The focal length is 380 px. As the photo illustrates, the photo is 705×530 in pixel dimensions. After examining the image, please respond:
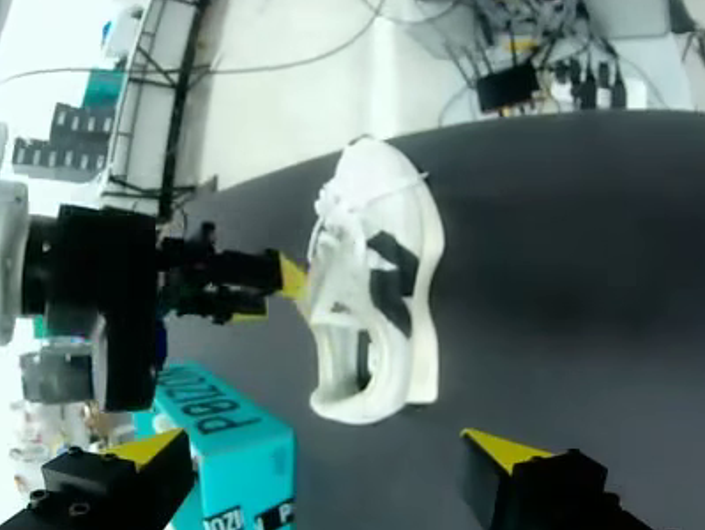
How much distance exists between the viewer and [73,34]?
78.83 inches

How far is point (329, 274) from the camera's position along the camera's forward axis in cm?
30.2

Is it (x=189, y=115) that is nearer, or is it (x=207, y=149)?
(x=207, y=149)

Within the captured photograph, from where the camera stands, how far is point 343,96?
1.56 metres

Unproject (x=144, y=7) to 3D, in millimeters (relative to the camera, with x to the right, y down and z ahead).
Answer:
(-1731, -2299, 2294)

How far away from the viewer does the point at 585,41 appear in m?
0.74

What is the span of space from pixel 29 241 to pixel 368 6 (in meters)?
1.88

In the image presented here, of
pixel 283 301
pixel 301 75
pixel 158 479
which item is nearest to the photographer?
pixel 158 479

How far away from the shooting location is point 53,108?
6.161 ft

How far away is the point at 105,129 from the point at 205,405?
8.473ft

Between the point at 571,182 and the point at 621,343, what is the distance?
0.14 meters

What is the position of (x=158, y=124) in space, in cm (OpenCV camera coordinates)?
(-173.1, -131.9, 290.0)

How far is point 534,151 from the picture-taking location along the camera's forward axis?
302 mm

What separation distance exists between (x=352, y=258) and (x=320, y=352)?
0.10 m

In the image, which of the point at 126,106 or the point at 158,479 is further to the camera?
the point at 126,106

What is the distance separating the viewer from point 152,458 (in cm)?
7.7

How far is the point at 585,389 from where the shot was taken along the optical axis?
0.26 meters
